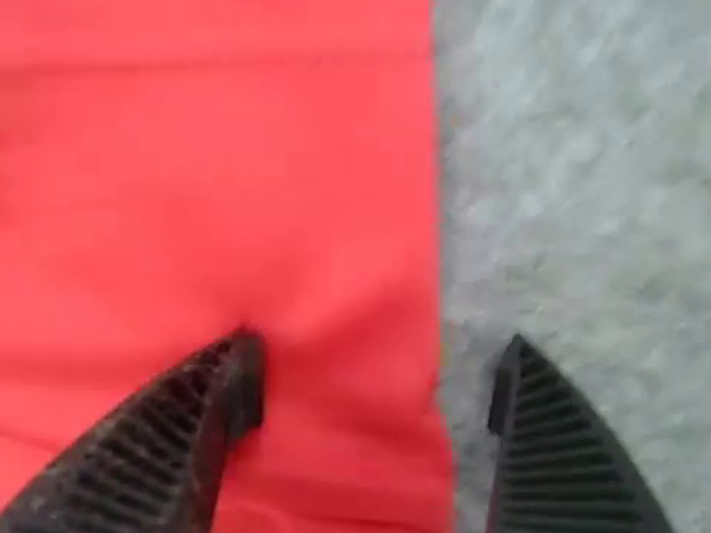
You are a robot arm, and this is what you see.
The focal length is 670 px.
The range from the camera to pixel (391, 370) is twelve centimetres.
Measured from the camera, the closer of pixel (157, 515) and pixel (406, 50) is pixel (157, 515).
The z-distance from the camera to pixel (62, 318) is twelve centimetres.
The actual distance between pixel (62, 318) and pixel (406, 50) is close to eight centimetres.
